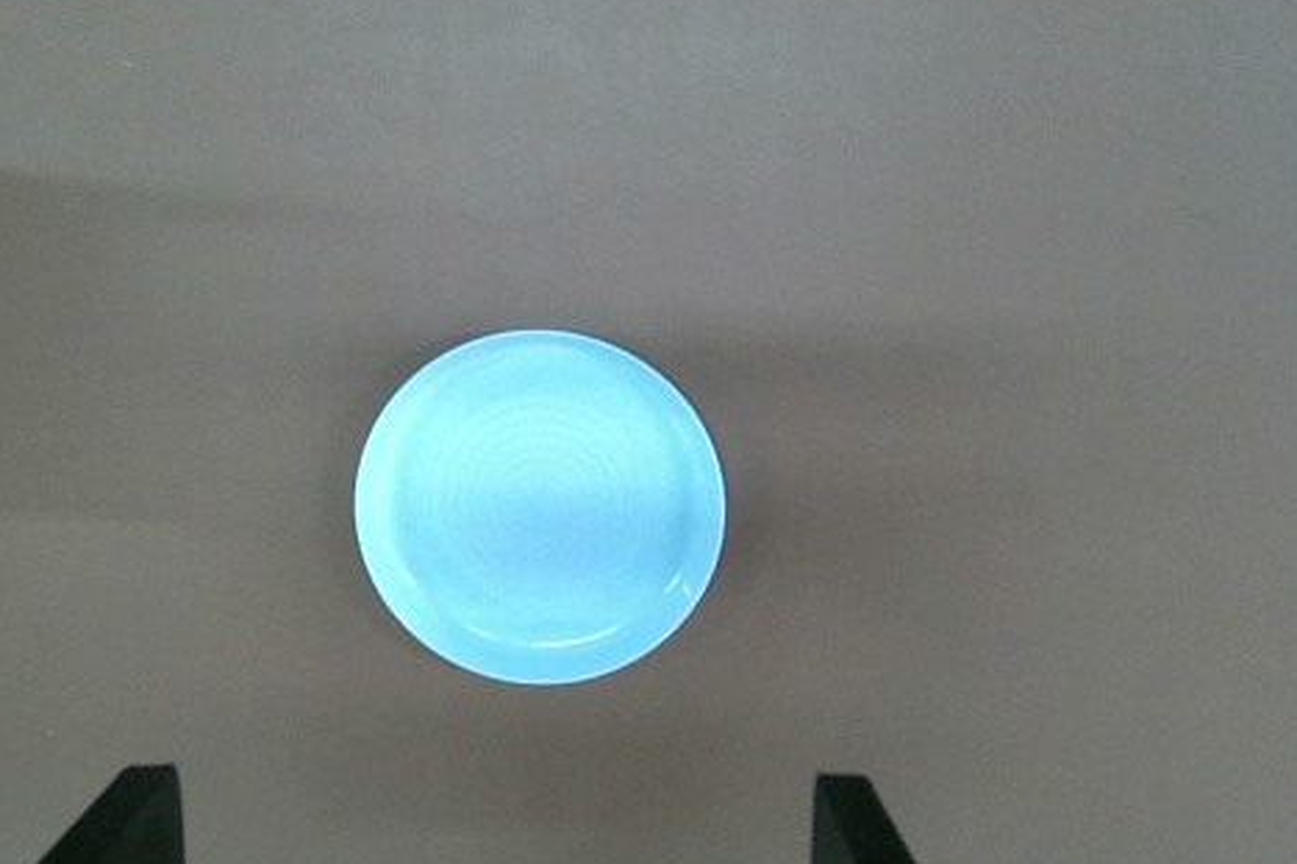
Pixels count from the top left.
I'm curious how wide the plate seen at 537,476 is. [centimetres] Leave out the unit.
18.5
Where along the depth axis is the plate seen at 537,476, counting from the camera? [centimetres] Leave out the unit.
55.4
